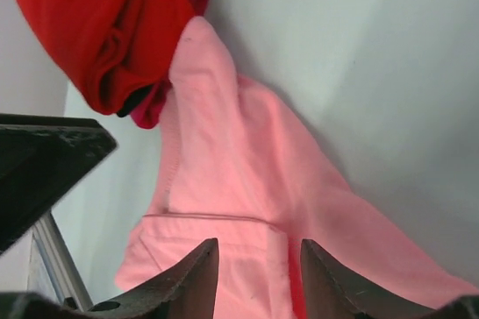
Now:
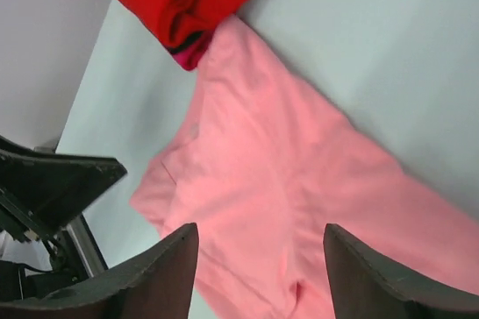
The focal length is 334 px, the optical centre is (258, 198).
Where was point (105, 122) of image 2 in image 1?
hidden
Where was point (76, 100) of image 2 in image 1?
hidden
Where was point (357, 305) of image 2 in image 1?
on the gripper
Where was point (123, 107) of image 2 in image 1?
hidden
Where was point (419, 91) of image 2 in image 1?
[471, 95]
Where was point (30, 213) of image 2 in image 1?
out of view
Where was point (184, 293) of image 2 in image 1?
on the gripper
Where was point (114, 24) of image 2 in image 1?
hidden
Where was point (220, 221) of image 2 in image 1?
hidden
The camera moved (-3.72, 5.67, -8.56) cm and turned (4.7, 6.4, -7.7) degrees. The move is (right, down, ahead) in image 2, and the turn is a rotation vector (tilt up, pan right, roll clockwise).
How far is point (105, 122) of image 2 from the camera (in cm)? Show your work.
In image 1: hidden, so can't triangulate
Depth by eye ~ 50.0 cm
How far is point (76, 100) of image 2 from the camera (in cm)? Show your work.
In image 1: hidden, so can't triangulate
Depth by eye ~ 56.9 cm
